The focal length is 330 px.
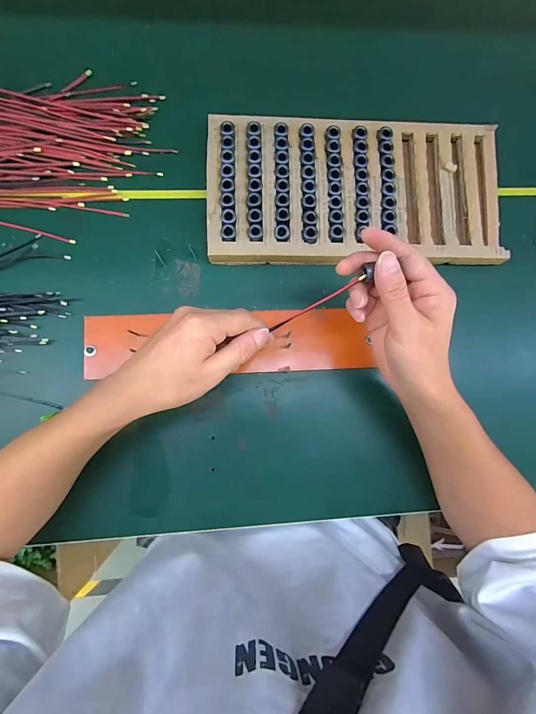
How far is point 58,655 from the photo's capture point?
0.690 ft

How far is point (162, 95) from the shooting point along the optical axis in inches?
16.08

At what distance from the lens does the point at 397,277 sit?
27.0 cm

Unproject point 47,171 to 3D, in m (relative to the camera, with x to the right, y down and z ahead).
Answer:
(-0.261, -0.220, 0.386)

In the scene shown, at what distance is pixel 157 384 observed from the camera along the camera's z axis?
0.26 metres

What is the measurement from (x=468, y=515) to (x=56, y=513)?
41.9cm

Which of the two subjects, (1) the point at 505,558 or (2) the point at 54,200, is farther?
(2) the point at 54,200

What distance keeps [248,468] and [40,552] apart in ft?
2.99

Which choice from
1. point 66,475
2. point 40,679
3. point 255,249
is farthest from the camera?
point 255,249

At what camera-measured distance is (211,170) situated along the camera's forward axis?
1.253 ft

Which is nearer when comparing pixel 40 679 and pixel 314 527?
pixel 40 679

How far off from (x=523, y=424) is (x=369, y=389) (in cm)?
20.3

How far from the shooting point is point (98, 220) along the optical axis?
1.267ft

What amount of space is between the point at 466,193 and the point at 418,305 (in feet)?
0.78

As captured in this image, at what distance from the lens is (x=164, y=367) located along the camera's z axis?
0.856 feet

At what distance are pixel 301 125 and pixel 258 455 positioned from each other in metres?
0.39

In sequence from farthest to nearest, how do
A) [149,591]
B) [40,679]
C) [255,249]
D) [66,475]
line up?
[255,249], [66,475], [149,591], [40,679]

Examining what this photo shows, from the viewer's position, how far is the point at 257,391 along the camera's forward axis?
15.04 inches

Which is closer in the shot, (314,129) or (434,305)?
(434,305)

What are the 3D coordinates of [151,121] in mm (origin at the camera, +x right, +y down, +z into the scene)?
(-144, -292, 404)

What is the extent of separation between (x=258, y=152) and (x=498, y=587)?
0.49 m

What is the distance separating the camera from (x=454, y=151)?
1.361ft

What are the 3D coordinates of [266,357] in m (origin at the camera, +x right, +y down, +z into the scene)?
(-0.001, 0.001, 0.378)
